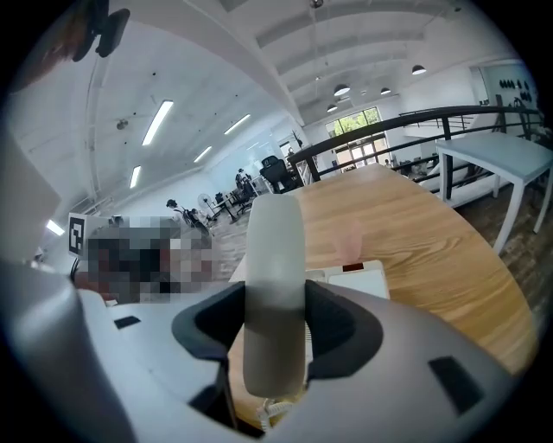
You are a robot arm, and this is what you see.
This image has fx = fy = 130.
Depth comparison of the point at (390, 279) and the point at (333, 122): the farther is the point at (333, 122).
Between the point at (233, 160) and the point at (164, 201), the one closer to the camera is the point at (164, 201).
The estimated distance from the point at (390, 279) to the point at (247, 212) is 4.3 m.
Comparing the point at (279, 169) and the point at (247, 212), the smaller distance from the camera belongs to the point at (279, 169).
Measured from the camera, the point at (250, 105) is 4.1 m away.
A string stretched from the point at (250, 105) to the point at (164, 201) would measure 5.1 m.
